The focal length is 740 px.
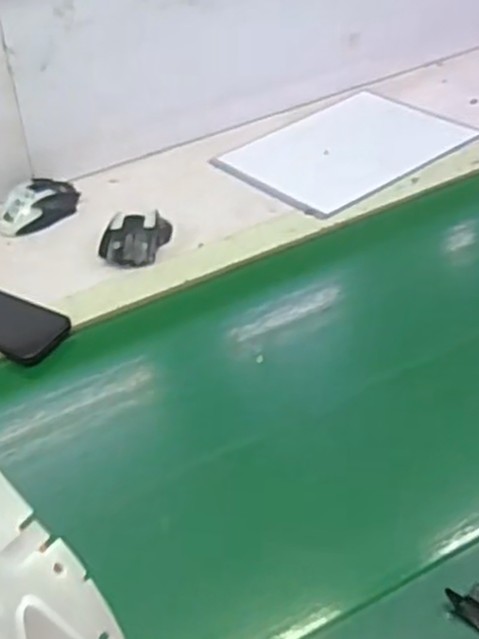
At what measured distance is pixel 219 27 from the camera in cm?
100.5

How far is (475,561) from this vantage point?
55.7cm

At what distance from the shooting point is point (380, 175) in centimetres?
97.4

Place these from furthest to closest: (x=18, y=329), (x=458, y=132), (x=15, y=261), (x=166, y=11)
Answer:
(x=458, y=132) > (x=166, y=11) > (x=15, y=261) > (x=18, y=329)

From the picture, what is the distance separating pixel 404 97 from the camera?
1141mm

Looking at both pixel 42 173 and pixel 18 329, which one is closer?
pixel 18 329

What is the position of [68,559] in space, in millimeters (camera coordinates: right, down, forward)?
(-52, 74, 220)

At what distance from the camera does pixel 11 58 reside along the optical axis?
33.91 inches

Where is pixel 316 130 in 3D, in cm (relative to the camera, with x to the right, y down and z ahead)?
(10.6, -26.5, 109.0)

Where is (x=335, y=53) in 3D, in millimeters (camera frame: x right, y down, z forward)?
(134, -379, 1116)

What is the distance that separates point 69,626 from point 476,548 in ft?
1.392

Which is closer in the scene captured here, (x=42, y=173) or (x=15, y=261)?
(x=15, y=261)

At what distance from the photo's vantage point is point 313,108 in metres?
1.154

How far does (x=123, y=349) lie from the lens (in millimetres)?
754

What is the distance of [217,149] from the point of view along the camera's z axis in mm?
1051

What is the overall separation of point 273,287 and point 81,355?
21.5 centimetres

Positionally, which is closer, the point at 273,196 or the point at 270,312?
the point at 270,312

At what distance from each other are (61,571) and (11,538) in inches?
0.73

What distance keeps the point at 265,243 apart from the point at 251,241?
1.7 cm

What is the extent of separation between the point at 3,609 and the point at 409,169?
2.834 feet

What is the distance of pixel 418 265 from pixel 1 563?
2.280ft

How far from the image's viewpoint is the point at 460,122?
1076 mm

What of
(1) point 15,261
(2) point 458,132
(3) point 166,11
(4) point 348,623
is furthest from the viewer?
(2) point 458,132
